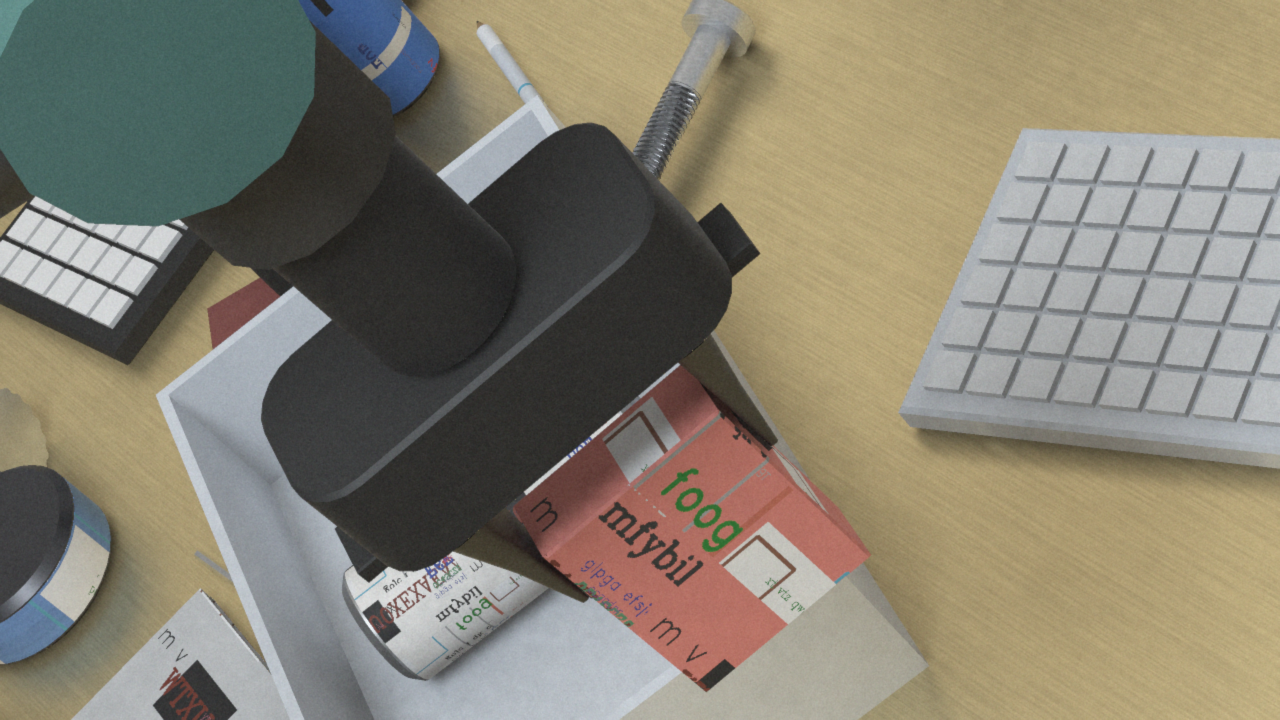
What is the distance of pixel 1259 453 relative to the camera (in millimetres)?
1119

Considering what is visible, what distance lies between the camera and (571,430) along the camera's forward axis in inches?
31.98

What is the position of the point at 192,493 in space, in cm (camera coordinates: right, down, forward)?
(-19.4, 5.8, 142.0)

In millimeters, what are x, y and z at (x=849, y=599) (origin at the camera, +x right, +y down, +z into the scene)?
(72, 82, 1122)

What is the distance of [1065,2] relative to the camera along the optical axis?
4.288 ft

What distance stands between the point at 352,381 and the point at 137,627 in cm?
60.2

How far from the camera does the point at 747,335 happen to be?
129.6cm

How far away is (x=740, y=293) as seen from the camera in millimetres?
1311

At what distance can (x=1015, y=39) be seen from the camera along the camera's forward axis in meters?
1.31

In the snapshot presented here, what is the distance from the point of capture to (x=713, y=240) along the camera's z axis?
830 mm

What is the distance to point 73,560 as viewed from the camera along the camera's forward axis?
1.40m

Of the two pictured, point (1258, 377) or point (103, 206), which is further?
point (1258, 377)

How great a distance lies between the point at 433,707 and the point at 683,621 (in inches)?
15.39

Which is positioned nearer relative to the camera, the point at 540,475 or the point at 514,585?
the point at 540,475

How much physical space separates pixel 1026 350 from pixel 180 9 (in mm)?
570

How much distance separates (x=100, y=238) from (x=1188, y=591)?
2.041 feet

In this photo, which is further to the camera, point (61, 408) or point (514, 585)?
point (61, 408)
